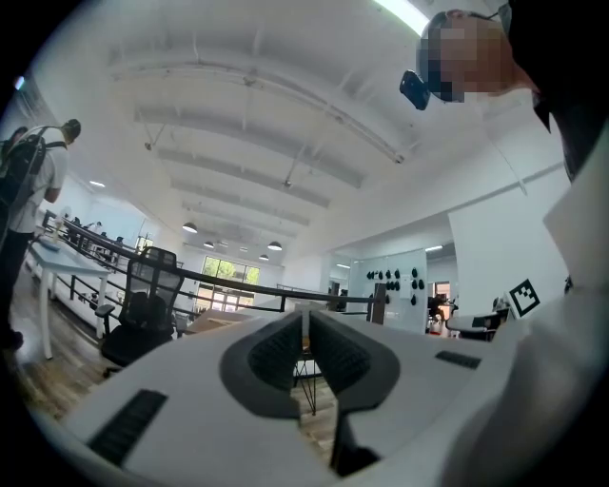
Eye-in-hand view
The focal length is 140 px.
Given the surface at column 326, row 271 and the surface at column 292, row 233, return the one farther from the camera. the surface at column 292, row 233
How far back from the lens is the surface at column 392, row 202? 2.30 meters
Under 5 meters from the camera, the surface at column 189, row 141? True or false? true
